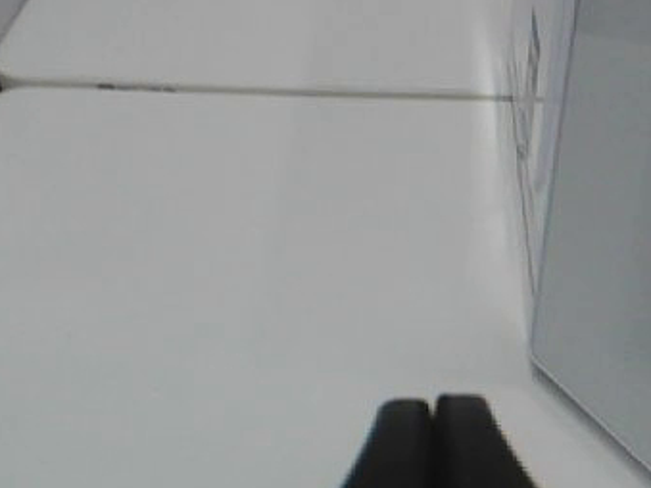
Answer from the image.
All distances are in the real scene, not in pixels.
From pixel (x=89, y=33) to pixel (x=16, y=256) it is 23.1 centimeters.
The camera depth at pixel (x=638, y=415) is 39.0 centimeters.
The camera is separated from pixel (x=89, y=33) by 70.9 centimeters.
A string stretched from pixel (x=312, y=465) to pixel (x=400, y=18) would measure 39.2 centimeters.
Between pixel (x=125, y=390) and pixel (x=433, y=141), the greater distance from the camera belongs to pixel (x=433, y=141).
